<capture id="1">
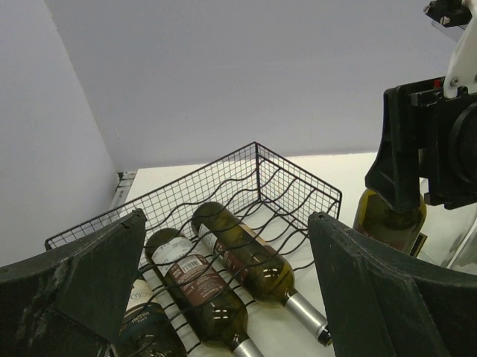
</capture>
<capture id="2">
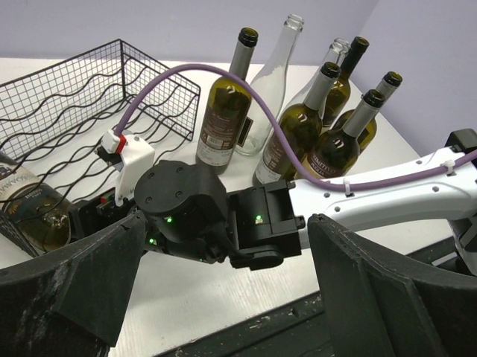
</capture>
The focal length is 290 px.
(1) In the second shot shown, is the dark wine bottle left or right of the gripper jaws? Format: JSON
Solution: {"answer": "left"}
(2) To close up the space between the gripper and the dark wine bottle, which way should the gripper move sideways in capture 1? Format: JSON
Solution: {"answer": "right"}
